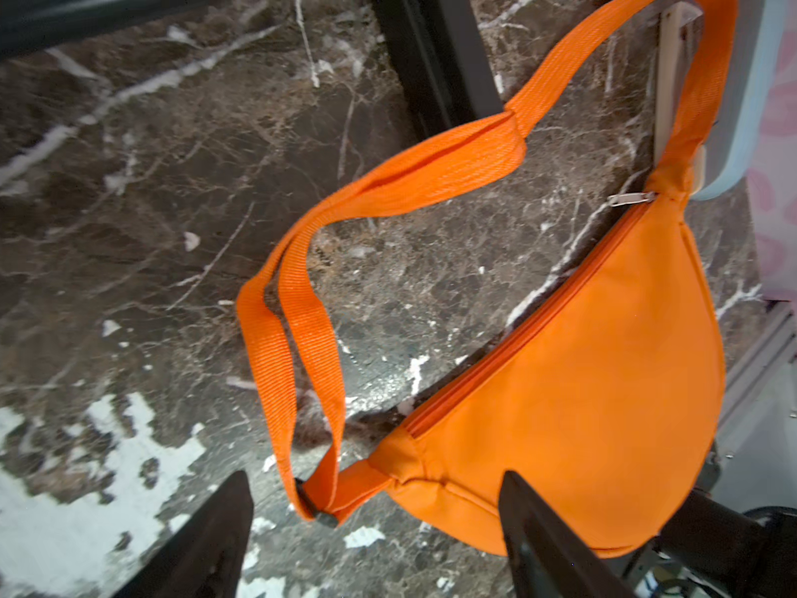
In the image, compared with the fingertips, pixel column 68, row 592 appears lower.
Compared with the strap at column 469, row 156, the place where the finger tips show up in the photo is lower.
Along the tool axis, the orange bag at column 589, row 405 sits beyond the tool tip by 12.1 cm.
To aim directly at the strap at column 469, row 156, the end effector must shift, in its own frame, up.
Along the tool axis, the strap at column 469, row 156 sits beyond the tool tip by 12.6 cm.
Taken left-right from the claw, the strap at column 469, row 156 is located 5.0 cm right.
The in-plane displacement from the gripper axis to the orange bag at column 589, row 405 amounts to 15.6 cm right and 8.7 cm down.
